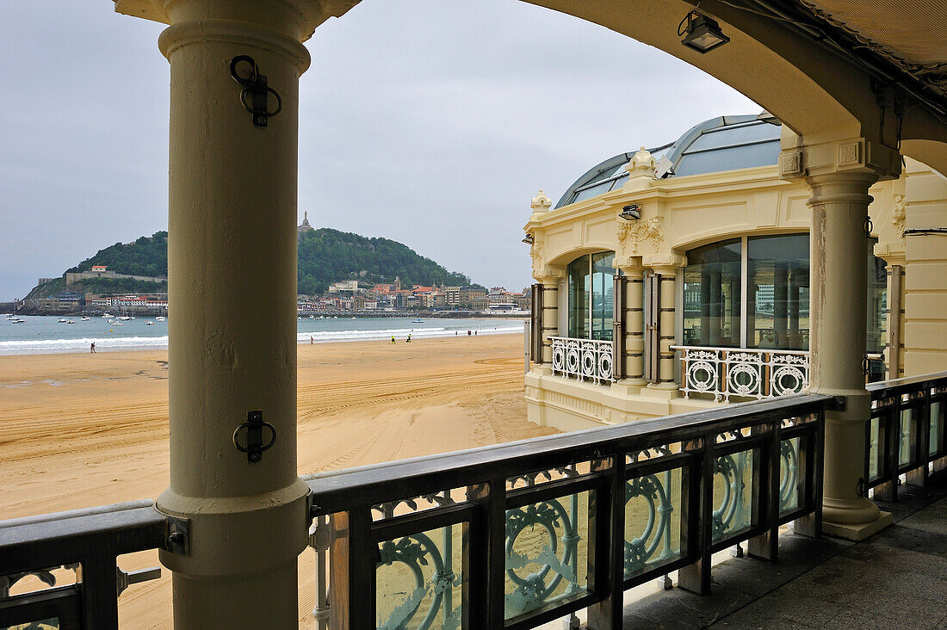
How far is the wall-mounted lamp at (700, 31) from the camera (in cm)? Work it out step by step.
Opposite edges: (684, 17), (728, 42)
True span ≈ 22.7 cm
Span in the image = sqrt((728 - 684)^2 + (42 - 17)^2) = 51 px
Focal length ≈ 580 px
Depth = focal length * true span / span in the image = 580 * 22.7 / 51 = 258.2 cm
